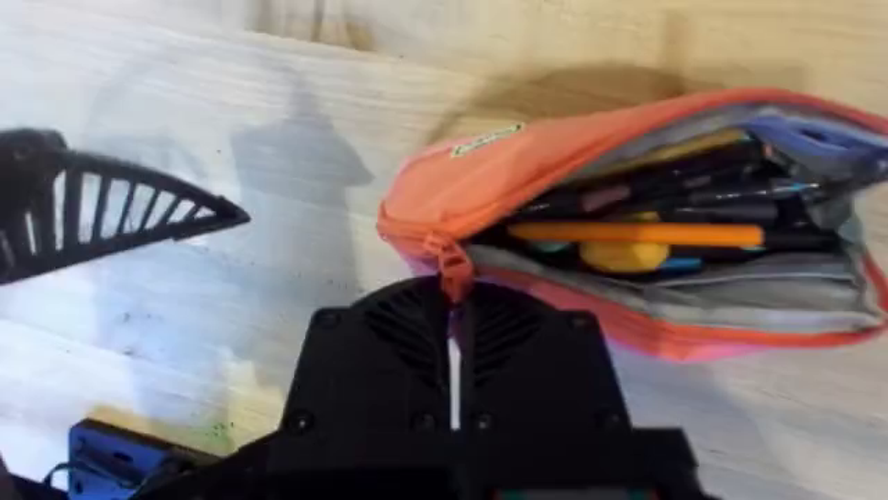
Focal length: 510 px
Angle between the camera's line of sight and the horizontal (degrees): 73°
